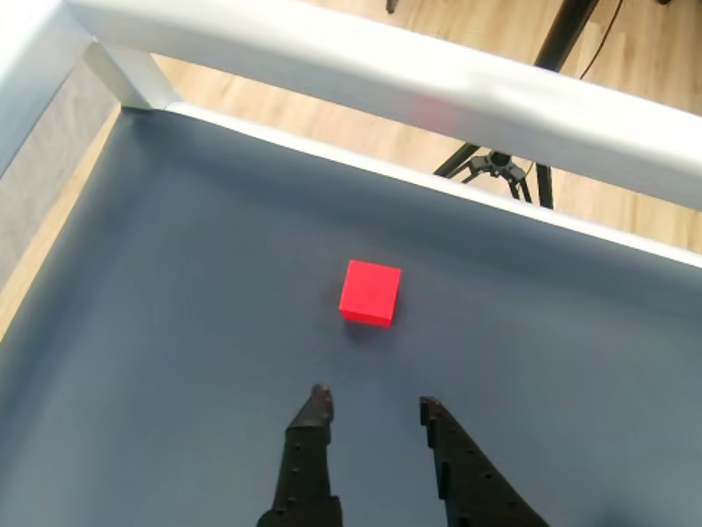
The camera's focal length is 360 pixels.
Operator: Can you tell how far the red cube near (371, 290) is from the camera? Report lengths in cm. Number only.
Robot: 21
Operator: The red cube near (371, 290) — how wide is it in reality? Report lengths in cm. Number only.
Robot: 3
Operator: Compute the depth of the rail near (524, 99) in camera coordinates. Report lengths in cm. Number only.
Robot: 16
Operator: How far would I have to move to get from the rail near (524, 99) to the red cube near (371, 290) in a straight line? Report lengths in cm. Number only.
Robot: 12
